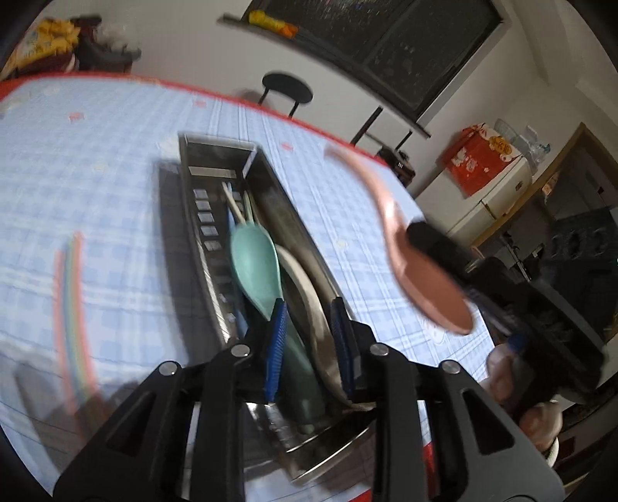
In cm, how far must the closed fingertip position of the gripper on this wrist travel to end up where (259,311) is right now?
3.9

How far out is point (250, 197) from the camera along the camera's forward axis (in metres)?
0.248

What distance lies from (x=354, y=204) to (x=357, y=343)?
1.047 ft

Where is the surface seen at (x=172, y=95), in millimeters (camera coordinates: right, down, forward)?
(-248, -277, 315)

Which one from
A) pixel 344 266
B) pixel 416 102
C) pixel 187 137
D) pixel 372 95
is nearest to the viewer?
pixel 187 137

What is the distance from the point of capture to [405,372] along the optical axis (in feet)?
0.212

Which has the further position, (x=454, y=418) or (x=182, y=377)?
(x=182, y=377)

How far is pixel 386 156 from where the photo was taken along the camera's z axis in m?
1.287

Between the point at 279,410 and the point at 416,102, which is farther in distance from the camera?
the point at 416,102

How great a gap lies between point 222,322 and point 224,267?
0.249ft

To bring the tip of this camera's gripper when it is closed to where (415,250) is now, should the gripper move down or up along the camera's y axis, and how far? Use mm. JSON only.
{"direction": "up", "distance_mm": 33}

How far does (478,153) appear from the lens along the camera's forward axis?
4.506ft

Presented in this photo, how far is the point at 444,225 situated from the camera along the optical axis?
5.327 feet

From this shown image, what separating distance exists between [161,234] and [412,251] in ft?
0.595

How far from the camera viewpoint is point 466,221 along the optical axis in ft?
4.814

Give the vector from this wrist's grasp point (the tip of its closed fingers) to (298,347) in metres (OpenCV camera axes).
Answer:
(-0.006, 0.028, 0.011)

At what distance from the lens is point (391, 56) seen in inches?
42.83

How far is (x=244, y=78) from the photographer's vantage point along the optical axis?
3.093ft

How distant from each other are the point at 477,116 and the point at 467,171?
0.549 m

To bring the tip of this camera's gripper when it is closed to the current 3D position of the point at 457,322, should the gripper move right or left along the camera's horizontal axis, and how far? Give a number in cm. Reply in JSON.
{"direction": "right", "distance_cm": 6.7}

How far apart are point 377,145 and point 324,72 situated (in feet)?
2.201

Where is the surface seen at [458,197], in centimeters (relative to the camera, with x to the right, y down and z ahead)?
(114.1, -38.4, 152.9)

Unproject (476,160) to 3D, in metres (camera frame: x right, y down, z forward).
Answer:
(1.270, -0.661, 1.393)

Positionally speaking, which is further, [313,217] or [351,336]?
[313,217]

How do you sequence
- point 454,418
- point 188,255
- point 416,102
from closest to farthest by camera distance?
point 454,418, point 188,255, point 416,102

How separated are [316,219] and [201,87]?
1118 mm

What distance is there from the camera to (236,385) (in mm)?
65
